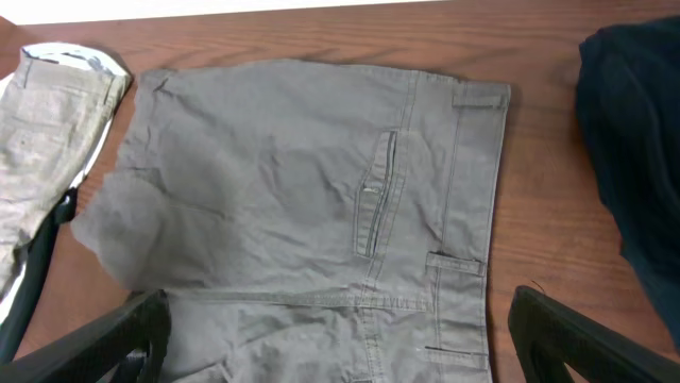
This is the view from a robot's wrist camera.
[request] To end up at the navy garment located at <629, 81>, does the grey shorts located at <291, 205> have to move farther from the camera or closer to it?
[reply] Closer.
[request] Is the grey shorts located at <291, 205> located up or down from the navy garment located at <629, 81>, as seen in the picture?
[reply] Down.
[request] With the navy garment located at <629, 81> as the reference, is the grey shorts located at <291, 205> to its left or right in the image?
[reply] Left.
